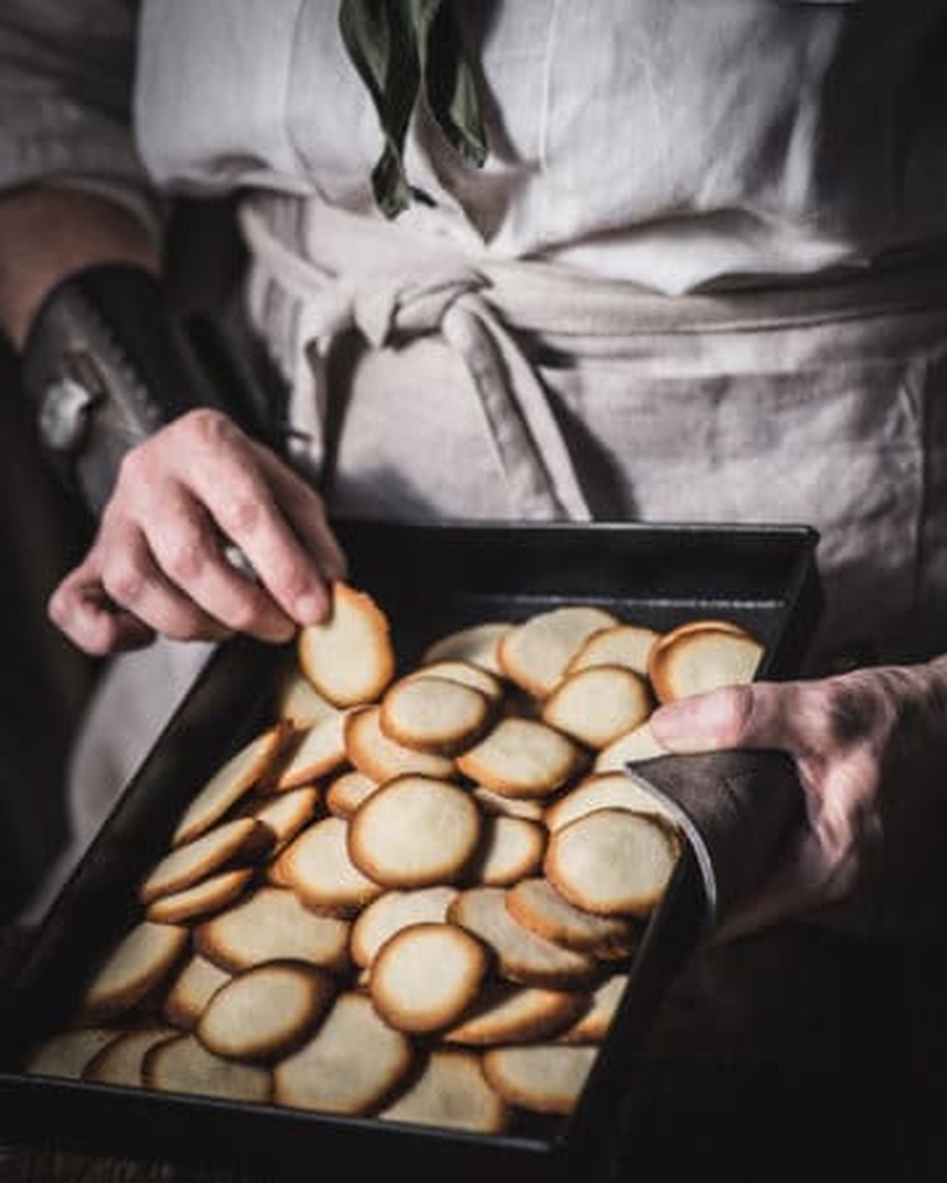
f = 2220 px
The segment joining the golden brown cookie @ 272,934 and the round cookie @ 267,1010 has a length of 0.044 m.
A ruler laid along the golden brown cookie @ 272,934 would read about 0.059 m.
